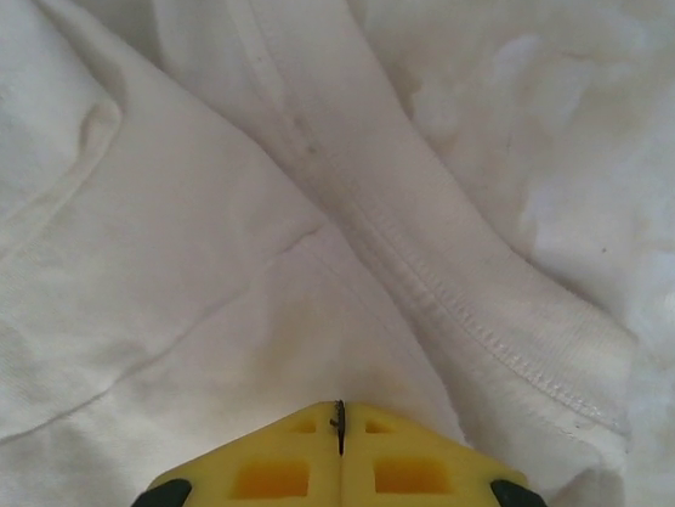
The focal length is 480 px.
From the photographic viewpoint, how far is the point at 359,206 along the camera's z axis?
0.12 meters

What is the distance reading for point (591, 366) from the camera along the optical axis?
0.11m

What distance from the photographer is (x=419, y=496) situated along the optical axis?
61mm

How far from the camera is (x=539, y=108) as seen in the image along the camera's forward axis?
10.9 cm

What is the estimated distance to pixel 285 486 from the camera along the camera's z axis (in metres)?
0.07

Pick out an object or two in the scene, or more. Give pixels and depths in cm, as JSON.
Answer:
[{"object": "stitched hem", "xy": [461, 316], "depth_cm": 11.4}]

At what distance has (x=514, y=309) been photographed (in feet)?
0.37

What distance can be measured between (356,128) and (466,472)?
0.08 m

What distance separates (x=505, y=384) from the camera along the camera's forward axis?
10.6cm

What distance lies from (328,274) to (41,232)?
0.221ft

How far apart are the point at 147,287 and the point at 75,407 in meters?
0.03

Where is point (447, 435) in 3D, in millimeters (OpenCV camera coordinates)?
(22, 37, 97)

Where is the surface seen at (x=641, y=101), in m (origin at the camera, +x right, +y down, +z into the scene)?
(0.070, -0.035, 0.107)

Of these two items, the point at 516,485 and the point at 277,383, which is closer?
the point at 516,485

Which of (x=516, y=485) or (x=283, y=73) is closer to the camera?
(x=516, y=485)

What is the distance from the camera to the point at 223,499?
2.40 inches

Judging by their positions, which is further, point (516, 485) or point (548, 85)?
point (548, 85)

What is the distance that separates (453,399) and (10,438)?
0.11 m
